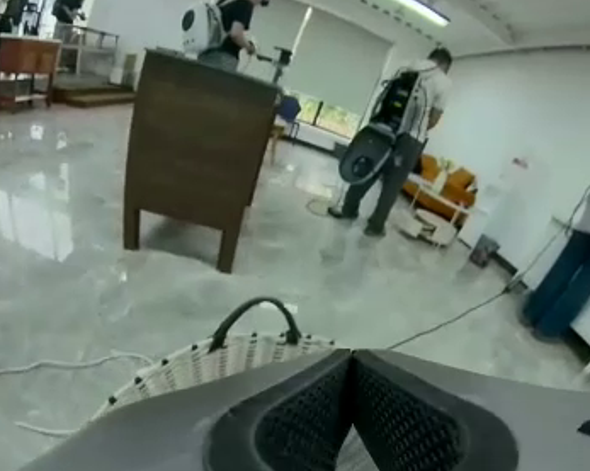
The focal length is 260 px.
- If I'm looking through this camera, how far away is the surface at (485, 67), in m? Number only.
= 2.90
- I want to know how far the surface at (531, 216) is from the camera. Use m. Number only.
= 2.05
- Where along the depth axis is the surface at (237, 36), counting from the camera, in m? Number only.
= 1.86
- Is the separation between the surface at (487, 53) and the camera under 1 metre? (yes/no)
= No.
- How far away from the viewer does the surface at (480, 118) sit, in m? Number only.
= 2.96
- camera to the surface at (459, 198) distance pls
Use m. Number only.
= 2.80
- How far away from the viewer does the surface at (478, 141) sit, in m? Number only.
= 2.96
